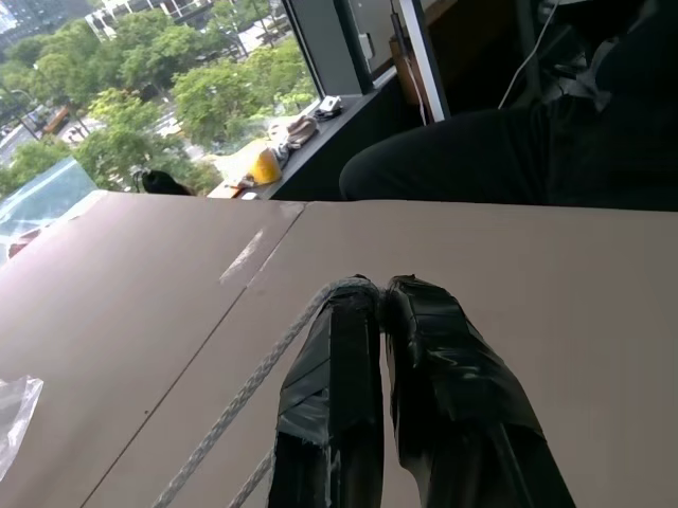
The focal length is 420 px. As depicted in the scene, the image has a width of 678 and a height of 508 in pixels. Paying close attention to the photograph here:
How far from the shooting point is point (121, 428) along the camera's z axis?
13.93 inches

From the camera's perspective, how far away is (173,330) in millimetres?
424

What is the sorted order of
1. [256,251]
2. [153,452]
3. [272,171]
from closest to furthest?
[153,452] < [256,251] < [272,171]

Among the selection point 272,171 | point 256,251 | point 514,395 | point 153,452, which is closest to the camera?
point 514,395

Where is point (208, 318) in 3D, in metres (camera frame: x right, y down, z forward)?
(-0.123, 0.062, 0.419)

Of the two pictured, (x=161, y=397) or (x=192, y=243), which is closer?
(x=161, y=397)

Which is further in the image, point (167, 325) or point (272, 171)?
point (272, 171)

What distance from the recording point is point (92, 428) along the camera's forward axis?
0.365 metres

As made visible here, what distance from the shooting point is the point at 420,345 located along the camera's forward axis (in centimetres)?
6.7

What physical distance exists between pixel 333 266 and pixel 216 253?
168mm

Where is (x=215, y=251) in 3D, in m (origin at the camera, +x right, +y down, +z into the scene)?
(-0.140, -0.006, 0.506)

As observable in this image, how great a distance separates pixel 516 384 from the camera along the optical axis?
0.064 meters

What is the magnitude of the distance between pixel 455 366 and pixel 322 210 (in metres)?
0.432

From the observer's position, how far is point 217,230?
1.788ft

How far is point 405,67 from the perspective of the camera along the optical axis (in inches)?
49.58

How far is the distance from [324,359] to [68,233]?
903 millimetres

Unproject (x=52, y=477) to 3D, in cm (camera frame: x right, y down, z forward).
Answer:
(-22.7, 18.1, 34.1)

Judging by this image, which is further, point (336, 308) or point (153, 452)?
point (153, 452)

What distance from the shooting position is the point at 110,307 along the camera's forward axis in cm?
50.3

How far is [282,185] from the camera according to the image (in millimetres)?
954

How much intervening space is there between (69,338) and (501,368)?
0.533 metres

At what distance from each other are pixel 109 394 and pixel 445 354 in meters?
0.410

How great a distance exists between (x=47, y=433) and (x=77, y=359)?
0.271ft
